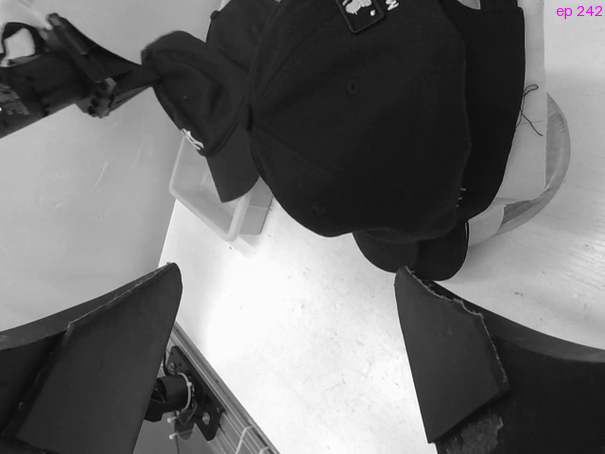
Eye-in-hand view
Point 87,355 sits nine centimetres from the camera.
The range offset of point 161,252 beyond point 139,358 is seventy-nine centimetres.
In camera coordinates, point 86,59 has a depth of forty-one centimetres.
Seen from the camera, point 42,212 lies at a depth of seventy-one centimetres.
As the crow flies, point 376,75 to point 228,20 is forty-six centimetres.
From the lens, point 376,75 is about seventeen centimetres away.
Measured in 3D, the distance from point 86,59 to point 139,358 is forty-two centimetres.
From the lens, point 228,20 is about fifty-three centimetres away.
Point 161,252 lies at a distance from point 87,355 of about eighty-seven centimetres.
